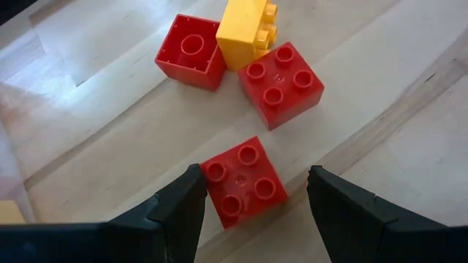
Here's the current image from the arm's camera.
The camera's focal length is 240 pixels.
Q: How far should the jaws open to grab the red square four-stud block at (280,81)? (in centimeters)
A: 3.2 centimeters.
Q: What's the distance to the red square four-stud block at (280,81) from the camera position? (in centimeters)
A: 11.6 centimeters.
Q: depth from camera for the small yellow block at (246,33)
(in centimeters)
A: 11.2 centimeters.
